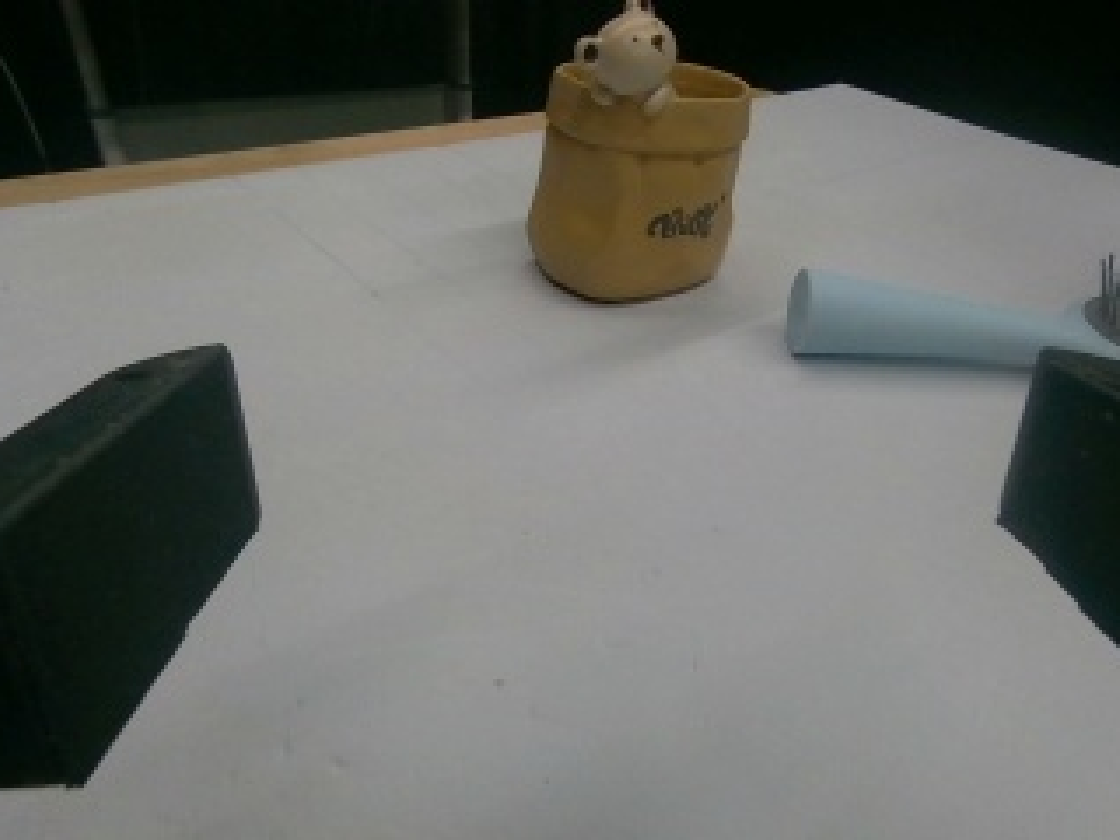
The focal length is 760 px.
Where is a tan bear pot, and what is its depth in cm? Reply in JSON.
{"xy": [631, 208], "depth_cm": 27.7}
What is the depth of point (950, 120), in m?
0.598
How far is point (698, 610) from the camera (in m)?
0.180
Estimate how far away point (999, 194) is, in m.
0.461
